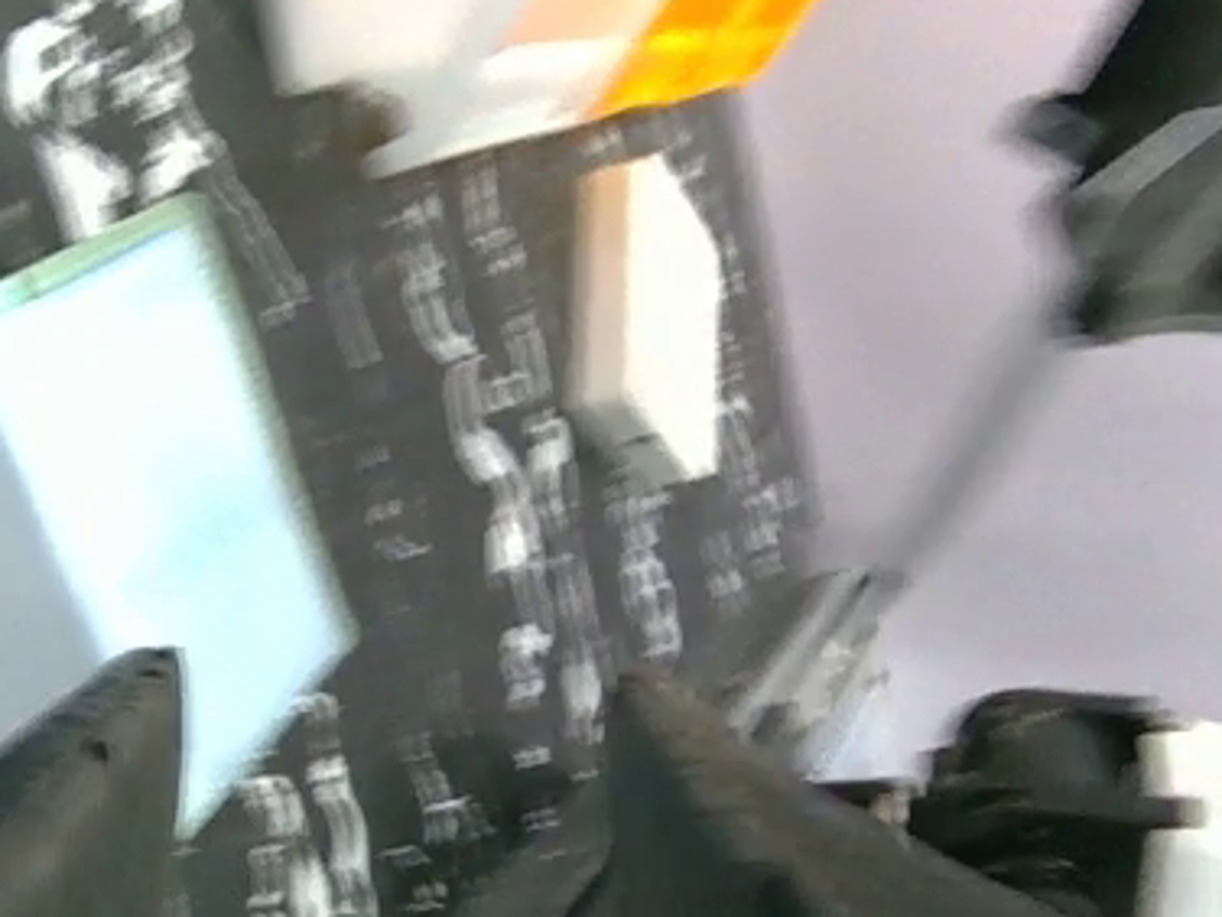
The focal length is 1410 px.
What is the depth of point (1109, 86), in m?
0.287
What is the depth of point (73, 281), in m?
0.247
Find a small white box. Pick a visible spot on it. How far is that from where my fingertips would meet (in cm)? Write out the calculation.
Where the fingertips would meet: pixel (387, 691), depth ≈ 14.9 cm
Small white box: pixel (641, 268), depth ≈ 48.3 cm
Forward = object depth − fingertip depth = 48.3 − 14.9 = 33.4 cm
Right of the fingertips ≈ 8.2 cm
Down from the fingertips ≈ -10.6 cm
Straight-line distance = √(forward² + right² + down²) = √(33.4² + 8.2² + (-10.6)²) = 36.0 cm
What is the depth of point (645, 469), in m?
0.504
